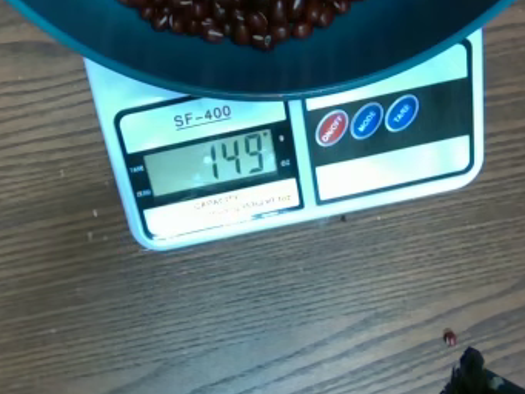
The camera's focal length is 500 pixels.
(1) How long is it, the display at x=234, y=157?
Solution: The longest side of the display at x=234, y=157 is approximately 2 inches.
